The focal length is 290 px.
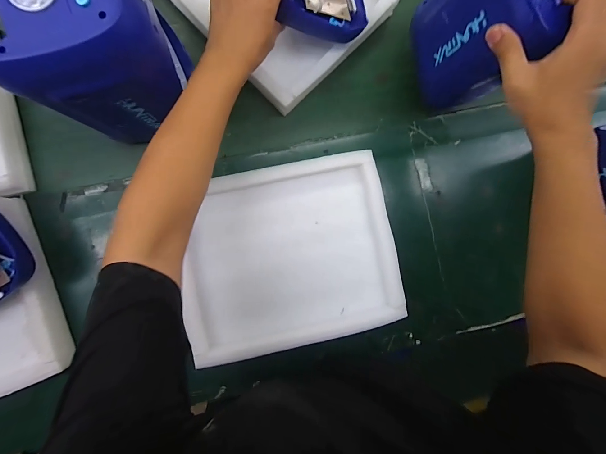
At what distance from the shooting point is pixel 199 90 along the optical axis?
0.33m

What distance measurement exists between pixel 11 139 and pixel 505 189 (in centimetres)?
84.3

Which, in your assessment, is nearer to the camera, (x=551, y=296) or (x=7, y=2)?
(x=7, y=2)

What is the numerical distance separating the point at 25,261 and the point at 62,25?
13.06 inches

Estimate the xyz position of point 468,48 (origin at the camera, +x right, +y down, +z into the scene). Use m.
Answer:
(0.219, -0.236, 0.381)

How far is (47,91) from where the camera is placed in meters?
0.29

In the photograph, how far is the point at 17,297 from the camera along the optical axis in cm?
40.8

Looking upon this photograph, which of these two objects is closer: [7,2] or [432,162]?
[7,2]

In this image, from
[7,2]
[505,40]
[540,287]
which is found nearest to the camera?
[7,2]

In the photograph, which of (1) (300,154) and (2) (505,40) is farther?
(1) (300,154)

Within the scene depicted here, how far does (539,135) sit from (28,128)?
2.436 ft

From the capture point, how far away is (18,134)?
44.9cm

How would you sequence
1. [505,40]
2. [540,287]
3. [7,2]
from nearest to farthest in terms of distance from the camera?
[7,2] → [505,40] → [540,287]

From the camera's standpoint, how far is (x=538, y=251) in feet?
1.16

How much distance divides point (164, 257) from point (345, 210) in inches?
12.06

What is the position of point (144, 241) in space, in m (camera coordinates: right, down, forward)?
(-0.164, 0.015, 0.292)

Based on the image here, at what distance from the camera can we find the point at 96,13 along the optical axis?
0.834 feet

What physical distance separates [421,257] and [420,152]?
198 millimetres

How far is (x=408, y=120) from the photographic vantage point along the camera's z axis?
539 millimetres

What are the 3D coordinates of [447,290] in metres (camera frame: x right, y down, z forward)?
(0.264, 0.117, 0.533)

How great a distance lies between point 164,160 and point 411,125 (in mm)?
434

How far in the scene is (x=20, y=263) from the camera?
398mm

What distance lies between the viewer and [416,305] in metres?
0.54
